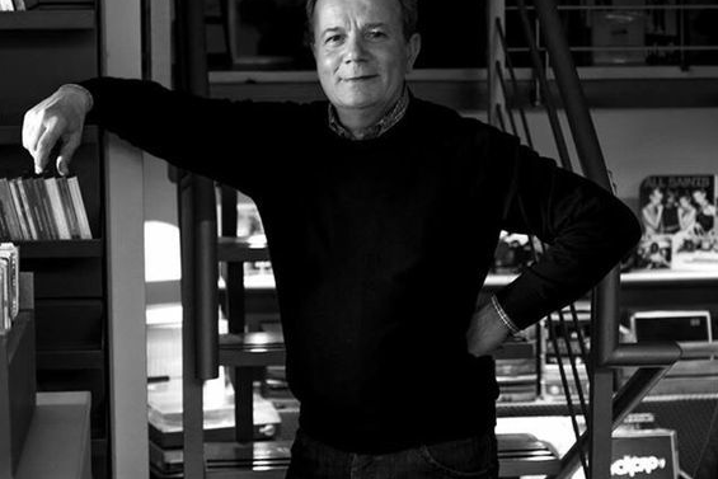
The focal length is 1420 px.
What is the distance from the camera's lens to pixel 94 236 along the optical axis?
2723mm

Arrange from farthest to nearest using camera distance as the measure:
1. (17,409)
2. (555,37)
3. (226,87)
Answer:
(226,87) > (555,37) > (17,409)

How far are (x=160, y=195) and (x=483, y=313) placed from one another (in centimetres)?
340

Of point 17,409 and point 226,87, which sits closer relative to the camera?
point 17,409

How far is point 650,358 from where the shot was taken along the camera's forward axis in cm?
286

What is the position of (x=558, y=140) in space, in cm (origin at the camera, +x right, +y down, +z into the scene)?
(46, -23, 332)

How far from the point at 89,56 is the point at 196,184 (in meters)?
0.40

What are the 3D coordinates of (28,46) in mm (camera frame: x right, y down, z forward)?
(-659, -386, 2779)

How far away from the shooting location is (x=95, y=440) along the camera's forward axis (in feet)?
8.68

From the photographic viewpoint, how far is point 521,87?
518 cm

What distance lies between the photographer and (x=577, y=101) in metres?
3.01

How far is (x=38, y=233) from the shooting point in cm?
268

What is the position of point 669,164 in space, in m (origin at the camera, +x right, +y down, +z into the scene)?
(1.26, -0.31, 5.89)

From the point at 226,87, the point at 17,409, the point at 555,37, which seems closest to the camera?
the point at 17,409

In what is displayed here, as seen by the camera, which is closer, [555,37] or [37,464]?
[37,464]

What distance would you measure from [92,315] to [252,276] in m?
2.78

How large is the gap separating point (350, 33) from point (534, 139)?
3.69 meters

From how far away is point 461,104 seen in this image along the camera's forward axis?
551cm

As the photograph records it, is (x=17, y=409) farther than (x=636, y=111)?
No

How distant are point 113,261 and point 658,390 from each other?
3480 mm

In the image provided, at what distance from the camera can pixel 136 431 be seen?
2.44 m

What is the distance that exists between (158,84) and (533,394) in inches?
124

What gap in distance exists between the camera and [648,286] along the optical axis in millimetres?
5888
